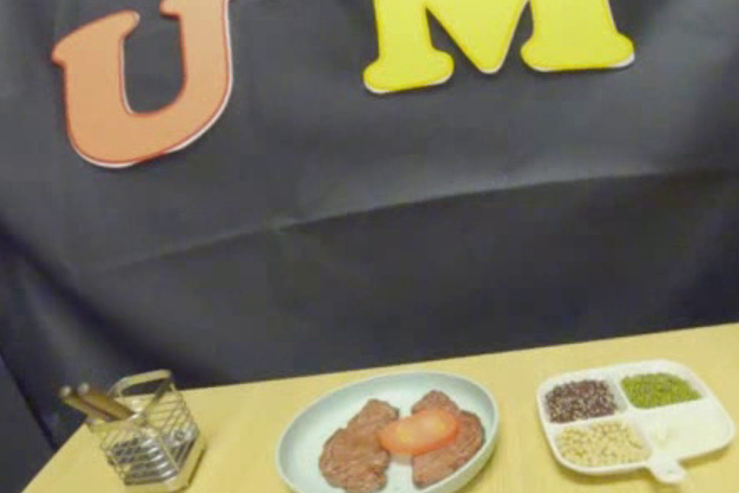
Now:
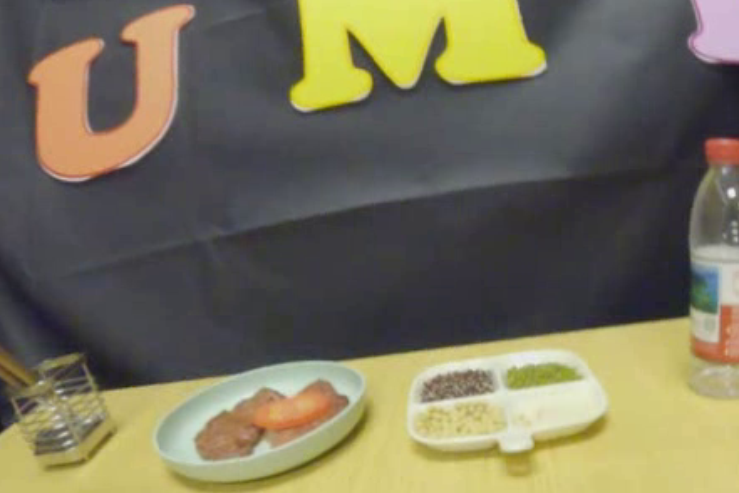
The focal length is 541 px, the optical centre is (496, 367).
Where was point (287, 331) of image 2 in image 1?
[365, 324]
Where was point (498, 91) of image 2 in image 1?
[583, 81]
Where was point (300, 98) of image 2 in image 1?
[375, 79]
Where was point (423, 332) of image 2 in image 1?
[508, 327]
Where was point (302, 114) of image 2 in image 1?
[376, 97]
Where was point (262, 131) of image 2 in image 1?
[330, 114]
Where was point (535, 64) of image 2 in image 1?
[624, 55]
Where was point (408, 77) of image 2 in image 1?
[491, 62]
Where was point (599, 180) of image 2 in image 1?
[683, 177]
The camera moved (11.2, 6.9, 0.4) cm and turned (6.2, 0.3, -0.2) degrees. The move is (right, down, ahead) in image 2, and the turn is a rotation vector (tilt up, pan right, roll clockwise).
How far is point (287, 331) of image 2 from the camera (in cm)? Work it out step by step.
Same point in image 1: (365, 324)
Lens distortion: too large to triangulate
Depth: about 71.5 cm
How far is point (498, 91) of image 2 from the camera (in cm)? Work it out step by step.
Same point in image 1: (583, 81)
Lens distortion: too large to triangulate
Depth: about 63.6 cm
